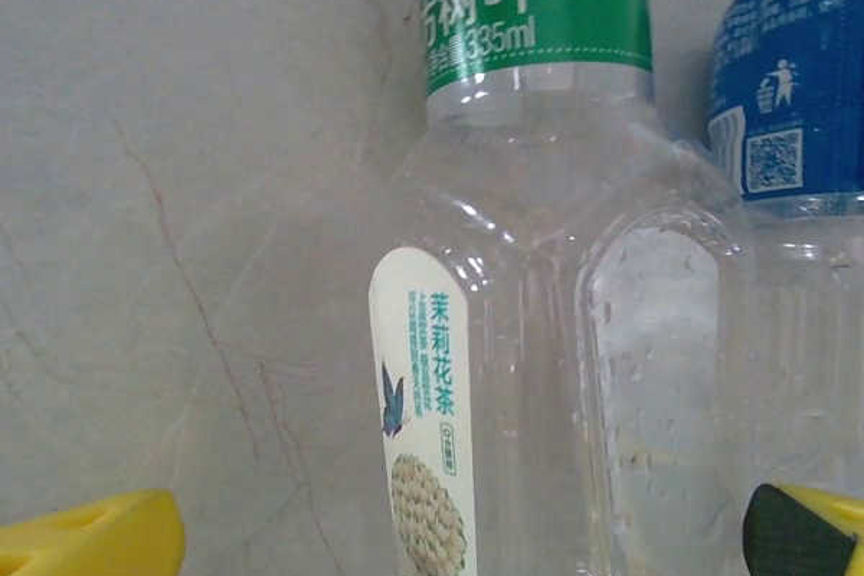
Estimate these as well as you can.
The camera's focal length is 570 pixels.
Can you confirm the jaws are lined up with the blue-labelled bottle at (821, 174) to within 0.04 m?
No

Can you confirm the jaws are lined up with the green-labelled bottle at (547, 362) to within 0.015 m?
No

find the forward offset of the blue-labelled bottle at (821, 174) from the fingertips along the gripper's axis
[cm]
Looks like 4.1 cm.

